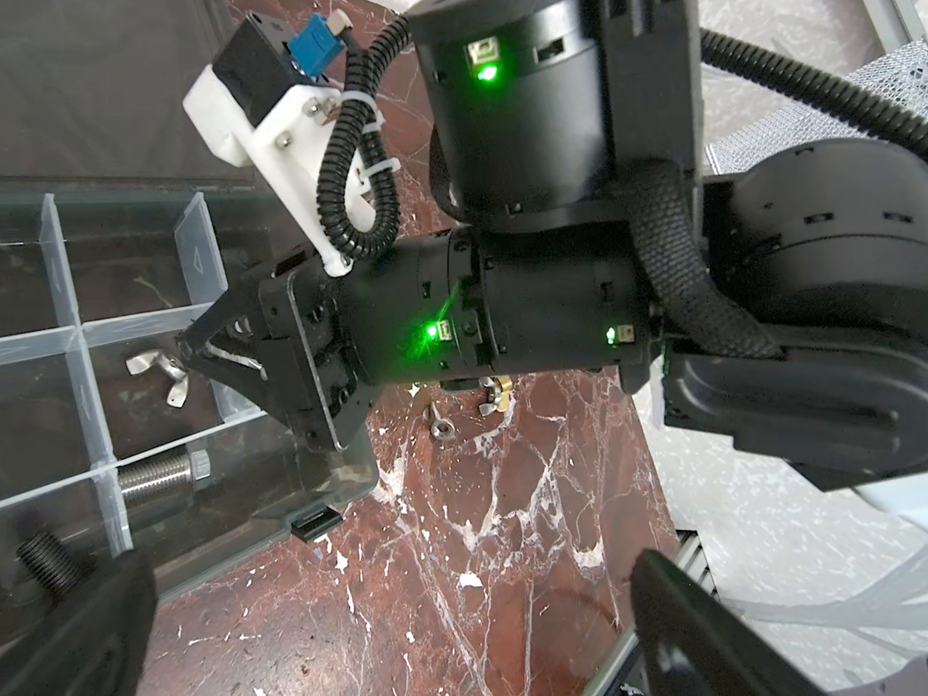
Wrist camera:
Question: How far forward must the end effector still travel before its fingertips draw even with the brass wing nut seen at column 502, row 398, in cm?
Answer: 32.9

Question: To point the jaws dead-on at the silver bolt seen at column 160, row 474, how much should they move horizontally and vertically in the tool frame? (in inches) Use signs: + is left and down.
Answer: [5.1, 4.2]

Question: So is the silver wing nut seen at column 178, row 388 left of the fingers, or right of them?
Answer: left

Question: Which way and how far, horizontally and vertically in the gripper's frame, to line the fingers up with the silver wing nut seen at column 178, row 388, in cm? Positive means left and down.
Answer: [13.0, 8.1]

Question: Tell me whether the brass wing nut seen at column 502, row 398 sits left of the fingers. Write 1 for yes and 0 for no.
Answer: 0

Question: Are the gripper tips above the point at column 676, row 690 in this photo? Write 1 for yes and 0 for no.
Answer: 1

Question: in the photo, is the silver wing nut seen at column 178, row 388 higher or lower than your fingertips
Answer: higher

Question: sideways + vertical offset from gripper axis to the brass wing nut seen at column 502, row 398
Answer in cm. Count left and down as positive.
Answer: [-11.1, 20.3]

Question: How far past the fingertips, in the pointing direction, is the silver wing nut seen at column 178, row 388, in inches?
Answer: 6.9

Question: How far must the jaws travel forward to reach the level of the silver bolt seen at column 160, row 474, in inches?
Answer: 5.3

